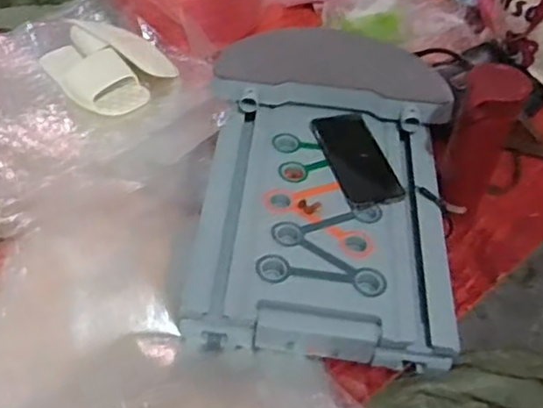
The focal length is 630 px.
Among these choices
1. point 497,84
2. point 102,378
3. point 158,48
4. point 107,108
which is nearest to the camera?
point 102,378

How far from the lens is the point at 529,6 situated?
3.374 ft

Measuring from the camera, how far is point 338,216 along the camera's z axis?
817mm

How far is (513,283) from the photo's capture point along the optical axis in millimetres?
1591

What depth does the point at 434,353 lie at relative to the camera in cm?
71.5

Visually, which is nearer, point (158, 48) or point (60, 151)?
point (60, 151)

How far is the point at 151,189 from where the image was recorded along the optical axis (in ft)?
2.63

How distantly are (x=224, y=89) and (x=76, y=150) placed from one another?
0.755ft

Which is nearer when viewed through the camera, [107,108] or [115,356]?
[115,356]

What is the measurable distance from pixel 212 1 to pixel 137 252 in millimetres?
562

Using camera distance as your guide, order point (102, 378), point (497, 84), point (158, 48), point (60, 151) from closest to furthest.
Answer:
point (102, 378) < point (497, 84) < point (60, 151) < point (158, 48)

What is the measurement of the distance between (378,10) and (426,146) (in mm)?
365

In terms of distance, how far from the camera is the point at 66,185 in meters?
0.74

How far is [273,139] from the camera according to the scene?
0.91 m

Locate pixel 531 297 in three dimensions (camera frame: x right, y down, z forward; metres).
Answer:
(0.625, 0.225, 1.593)

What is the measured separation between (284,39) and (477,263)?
0.47 metres

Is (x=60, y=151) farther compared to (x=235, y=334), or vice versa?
(x=60, y=151)

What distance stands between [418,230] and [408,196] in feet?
0.18

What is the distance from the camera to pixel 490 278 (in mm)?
887

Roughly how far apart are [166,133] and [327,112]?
0.799ft

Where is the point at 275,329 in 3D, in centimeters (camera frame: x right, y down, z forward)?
(0.4, 14.0, 71.4)

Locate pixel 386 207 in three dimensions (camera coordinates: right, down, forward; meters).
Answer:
(0.150, 0.004, 0.842)

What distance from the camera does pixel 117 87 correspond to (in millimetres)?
1007
